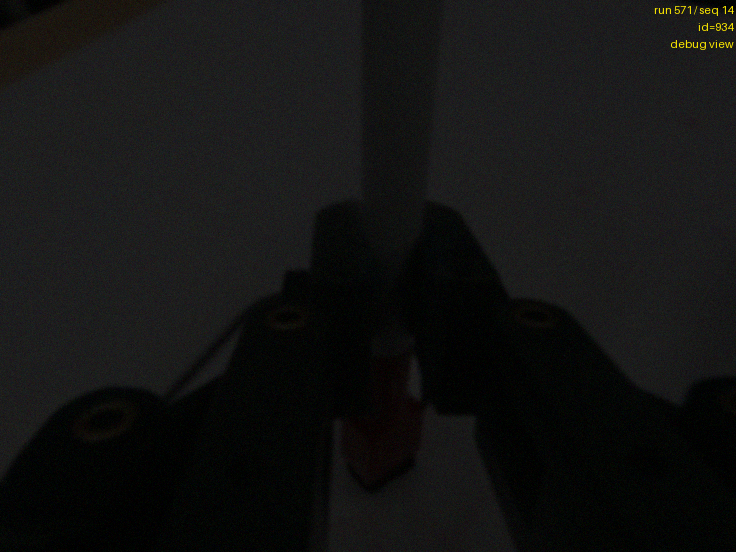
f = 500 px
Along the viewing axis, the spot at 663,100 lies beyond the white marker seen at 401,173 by 17.1 centimeters.
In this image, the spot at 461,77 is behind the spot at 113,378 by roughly 10.7 centimeters.
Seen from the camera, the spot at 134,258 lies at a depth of 17.6 centimeters.
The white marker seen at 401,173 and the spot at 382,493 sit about 8.8 centimeters from each other.
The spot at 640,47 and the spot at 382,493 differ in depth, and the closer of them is the spot at 382,493.
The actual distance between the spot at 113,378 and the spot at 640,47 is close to 30.0 centimeters.
